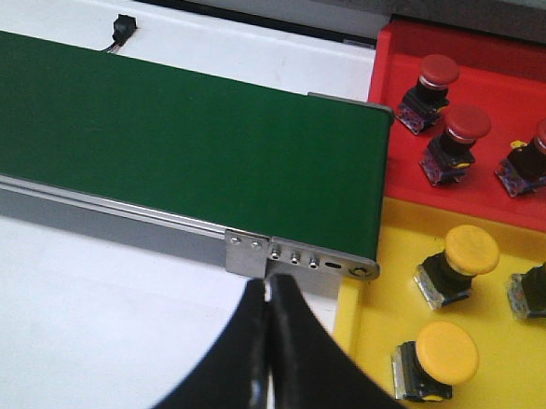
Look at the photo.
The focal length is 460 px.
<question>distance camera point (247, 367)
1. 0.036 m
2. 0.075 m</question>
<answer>2. 0.075 m</answer>
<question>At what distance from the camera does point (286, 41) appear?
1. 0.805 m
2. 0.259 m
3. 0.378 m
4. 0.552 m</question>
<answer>4. 0.552 m</answer>
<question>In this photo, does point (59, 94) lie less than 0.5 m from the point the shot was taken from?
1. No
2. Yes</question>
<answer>2. Yes</answer>
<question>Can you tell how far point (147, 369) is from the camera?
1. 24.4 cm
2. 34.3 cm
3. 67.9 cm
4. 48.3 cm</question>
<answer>2. 34.3 cm</answer>
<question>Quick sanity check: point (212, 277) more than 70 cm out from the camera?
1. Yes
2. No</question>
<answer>2. No</answer>
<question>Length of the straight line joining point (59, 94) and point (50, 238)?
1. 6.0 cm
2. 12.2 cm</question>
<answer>2. 12.2 cm</answer>
